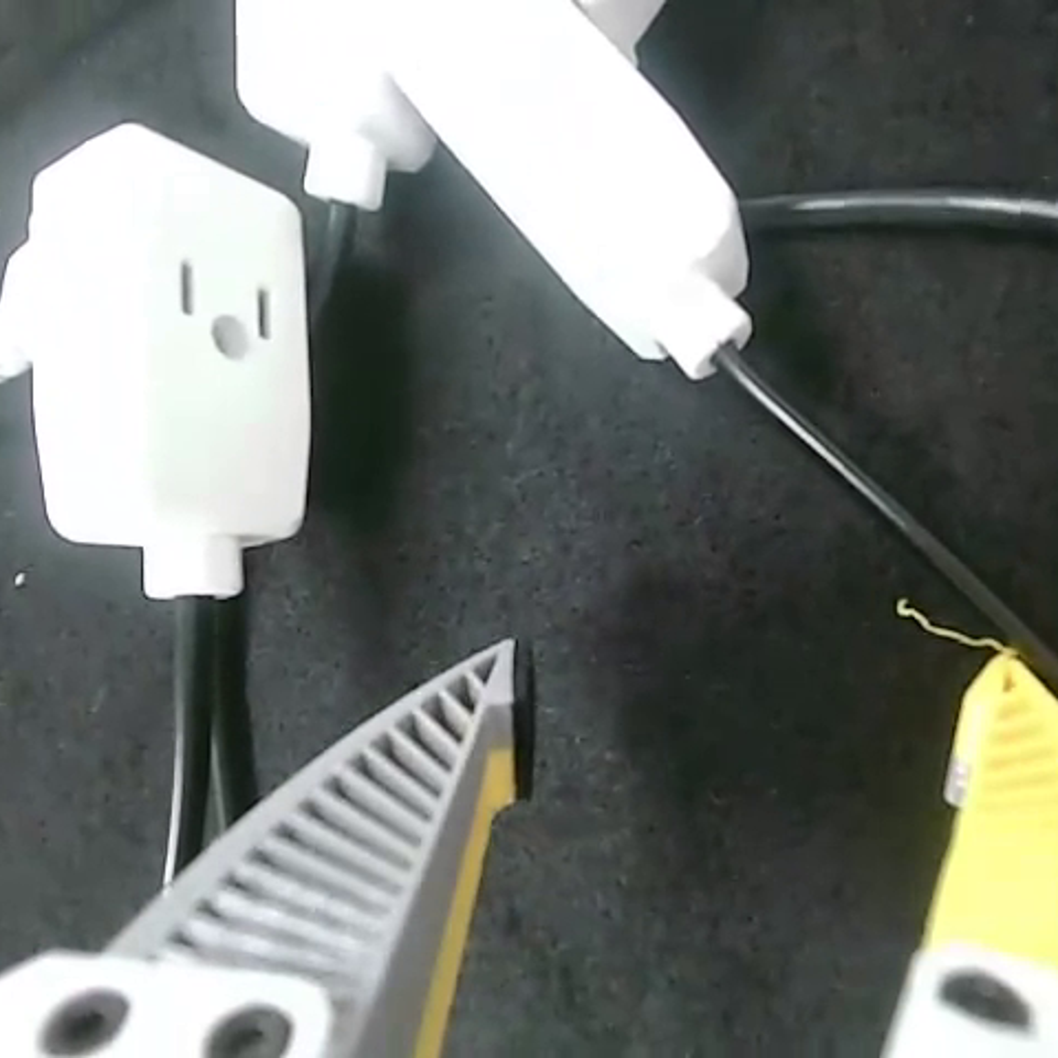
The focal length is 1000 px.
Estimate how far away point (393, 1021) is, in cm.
8.0
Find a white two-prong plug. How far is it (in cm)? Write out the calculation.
Position in the image: (153, 307)
Edges: (72, 538), (255, 181)
Apparent span = sqrt((255 - 72)^2 + (538 - 181)^2) = 401 px
Actual span ≈ 5.2 cm
Distance = focal length * actual span / apparent span = 1000 * 5.2 / 401 = 13.0 cm
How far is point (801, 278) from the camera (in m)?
0.13
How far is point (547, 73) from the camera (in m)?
0.12
